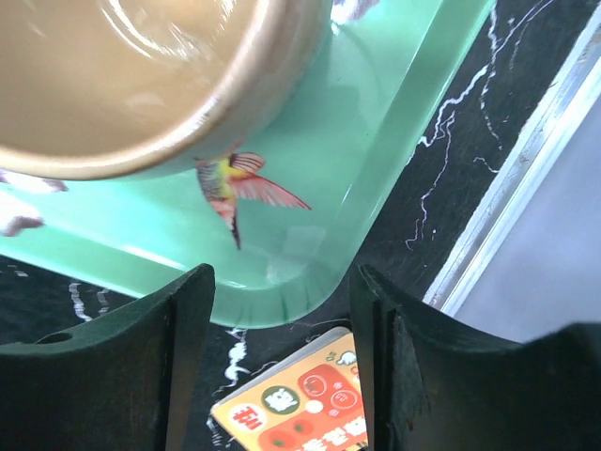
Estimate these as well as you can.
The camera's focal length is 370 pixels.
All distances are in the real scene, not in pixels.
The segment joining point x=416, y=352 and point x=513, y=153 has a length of 5.0 in.
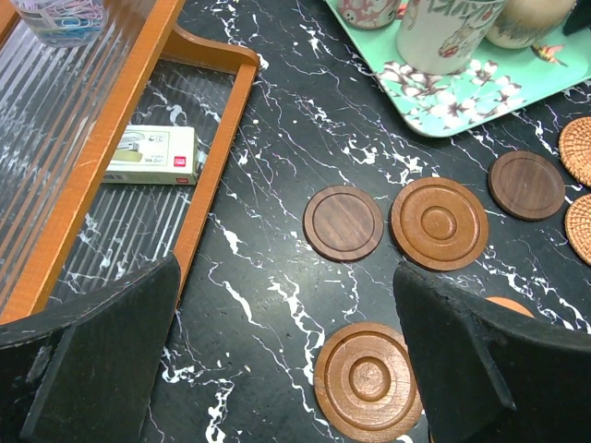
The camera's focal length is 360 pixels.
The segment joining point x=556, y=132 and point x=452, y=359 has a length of 19.5 in.
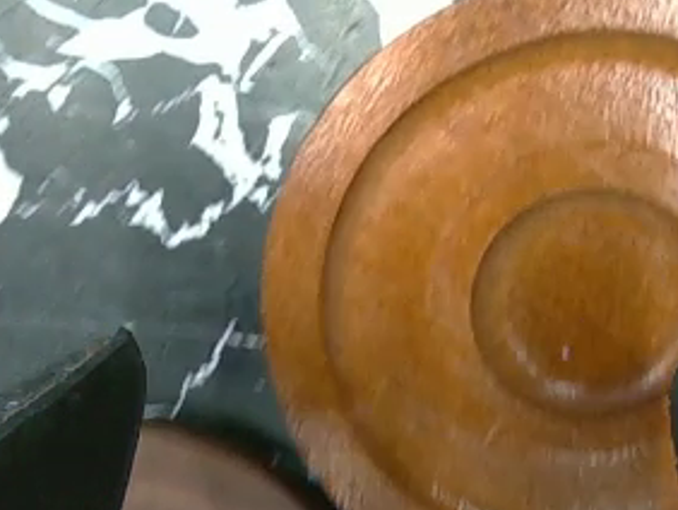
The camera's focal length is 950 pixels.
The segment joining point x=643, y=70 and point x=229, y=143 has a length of 2.8 in.
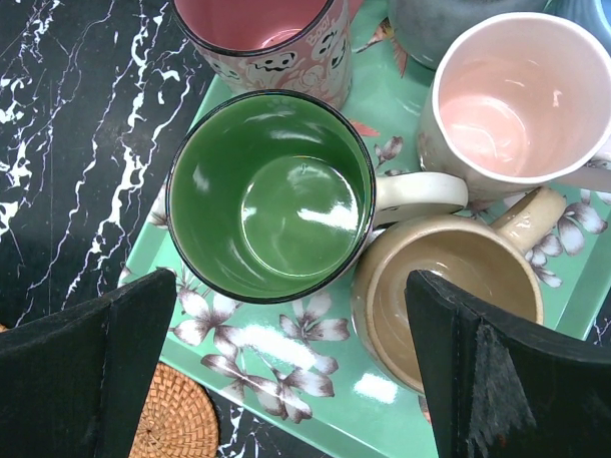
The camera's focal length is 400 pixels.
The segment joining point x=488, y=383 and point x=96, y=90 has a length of 14.2 in.
